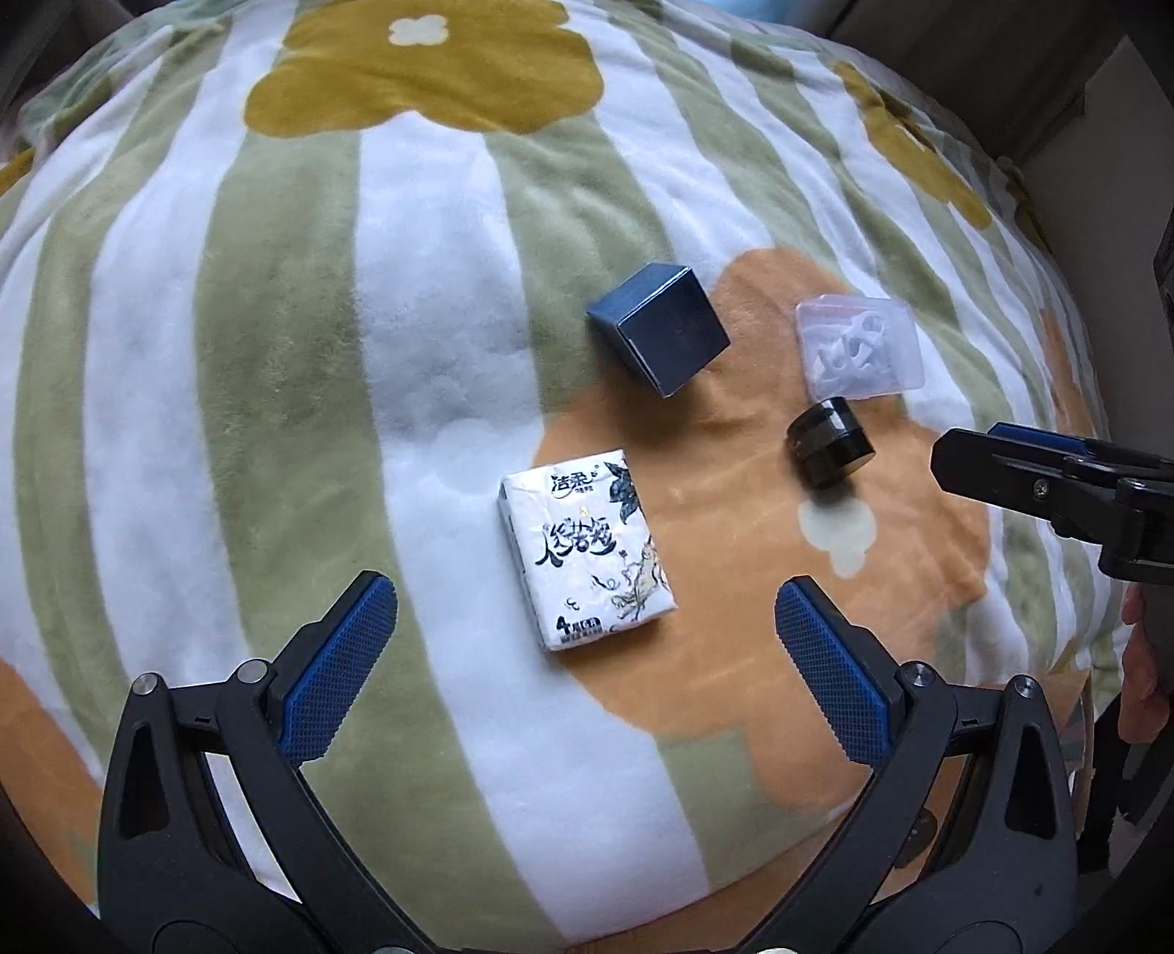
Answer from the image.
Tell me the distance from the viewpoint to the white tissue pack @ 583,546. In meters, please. 0.142
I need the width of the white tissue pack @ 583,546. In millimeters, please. 46
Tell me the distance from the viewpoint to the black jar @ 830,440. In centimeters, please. 17.7
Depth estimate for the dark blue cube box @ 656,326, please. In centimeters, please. 16.2
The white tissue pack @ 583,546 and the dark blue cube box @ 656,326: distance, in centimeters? 8.5
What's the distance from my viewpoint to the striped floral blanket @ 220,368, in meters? 0.131
